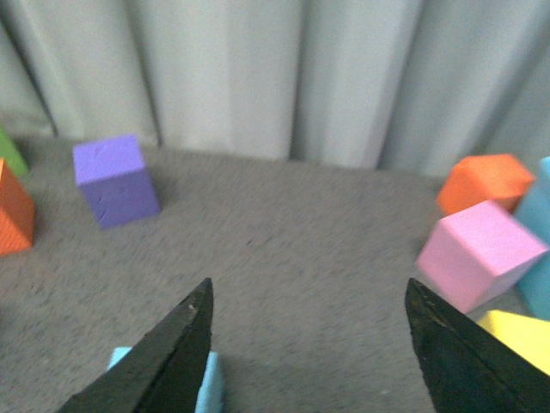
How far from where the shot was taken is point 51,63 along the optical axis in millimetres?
342

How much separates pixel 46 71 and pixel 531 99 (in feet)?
1.81

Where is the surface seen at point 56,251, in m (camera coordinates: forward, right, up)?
(0.321, -0.207, -0.039)

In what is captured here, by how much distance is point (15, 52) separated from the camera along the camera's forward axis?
37.9cm

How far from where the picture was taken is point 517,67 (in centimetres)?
34.6

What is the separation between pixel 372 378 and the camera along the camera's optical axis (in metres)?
0.25

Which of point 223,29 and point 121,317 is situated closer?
point 121,317

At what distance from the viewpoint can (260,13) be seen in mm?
301

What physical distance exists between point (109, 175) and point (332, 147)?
256 millimetres

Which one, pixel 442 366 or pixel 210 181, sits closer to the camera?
pixel 442 366

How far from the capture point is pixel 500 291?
0.28m

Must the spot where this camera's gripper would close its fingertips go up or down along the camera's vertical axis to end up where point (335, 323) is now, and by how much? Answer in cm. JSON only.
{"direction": "down", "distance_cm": 6.9}

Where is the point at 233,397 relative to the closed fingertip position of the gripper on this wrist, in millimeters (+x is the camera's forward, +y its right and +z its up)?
(138, -37, -108)

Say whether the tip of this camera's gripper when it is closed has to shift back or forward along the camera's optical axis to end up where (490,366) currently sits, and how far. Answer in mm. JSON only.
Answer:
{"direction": "back", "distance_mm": 34}

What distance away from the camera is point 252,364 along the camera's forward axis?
25.4cm

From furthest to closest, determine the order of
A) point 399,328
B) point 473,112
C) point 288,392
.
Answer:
point 473,112, point 399,328, point 288,392

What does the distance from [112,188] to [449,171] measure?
15.19 inches

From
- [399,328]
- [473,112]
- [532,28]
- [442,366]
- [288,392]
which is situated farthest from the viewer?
[473,112]

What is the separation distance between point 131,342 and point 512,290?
325 millimetres

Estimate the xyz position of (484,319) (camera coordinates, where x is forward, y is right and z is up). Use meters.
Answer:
(0.228, 0.140, -0.073)

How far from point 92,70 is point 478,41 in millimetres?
393

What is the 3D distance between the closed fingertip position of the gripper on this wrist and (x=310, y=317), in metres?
0.19

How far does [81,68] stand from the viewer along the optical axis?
1.148 feet

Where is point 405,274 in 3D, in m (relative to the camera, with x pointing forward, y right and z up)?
(0.312, 0.119, -0.059)

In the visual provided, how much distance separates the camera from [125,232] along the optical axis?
13.31 inches

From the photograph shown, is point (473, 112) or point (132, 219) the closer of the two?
point (132, 219)

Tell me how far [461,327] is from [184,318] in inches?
2.52
